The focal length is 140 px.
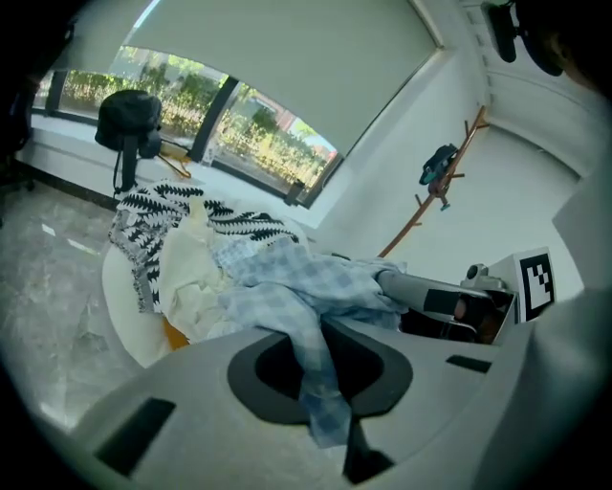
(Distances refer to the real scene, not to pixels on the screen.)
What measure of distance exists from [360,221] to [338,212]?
0.25m

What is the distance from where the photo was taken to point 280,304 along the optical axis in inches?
3.79

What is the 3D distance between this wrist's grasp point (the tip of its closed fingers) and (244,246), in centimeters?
44.0

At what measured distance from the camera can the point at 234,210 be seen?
60.5cm

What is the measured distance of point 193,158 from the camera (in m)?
0.66

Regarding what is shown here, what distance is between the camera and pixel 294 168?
3.376ft

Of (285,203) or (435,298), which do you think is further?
(285,203)

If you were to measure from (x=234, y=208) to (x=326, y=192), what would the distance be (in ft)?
2.32

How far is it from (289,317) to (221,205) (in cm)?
60.0

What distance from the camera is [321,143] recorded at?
0.94 meters

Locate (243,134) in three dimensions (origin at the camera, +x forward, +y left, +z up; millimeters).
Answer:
(758, 436, 734)

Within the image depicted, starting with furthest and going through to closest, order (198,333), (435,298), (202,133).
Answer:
(202,133)
(198,333)
(435,298)

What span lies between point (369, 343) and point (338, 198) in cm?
98.9

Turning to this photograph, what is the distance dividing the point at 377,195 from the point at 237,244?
3.455 feet

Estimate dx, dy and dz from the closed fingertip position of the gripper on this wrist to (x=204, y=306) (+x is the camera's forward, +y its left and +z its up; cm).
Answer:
(19.4, 27.6, -9.7)

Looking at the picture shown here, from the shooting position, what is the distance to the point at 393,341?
0.07m

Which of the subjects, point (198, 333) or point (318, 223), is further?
point (318, 223)

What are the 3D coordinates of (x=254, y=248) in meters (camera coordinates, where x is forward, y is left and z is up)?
(0.477, 0.189, -0.004)

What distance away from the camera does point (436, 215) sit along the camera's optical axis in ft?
4.01

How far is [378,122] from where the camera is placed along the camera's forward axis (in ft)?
2.69

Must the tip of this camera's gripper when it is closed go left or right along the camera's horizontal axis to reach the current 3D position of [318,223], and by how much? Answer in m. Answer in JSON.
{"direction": "right", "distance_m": 0.055}

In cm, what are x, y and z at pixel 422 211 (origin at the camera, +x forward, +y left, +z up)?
(63.6, -58.0, 18.3)

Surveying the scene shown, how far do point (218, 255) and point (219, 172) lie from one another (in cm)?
68.6

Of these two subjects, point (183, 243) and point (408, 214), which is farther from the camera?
point (408, 214)

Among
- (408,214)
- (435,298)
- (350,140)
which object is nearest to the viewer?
(435,298)

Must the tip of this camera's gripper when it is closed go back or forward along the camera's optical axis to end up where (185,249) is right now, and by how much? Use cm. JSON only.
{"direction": "forward", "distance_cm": 22.2}

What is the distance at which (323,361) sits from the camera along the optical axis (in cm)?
8.5
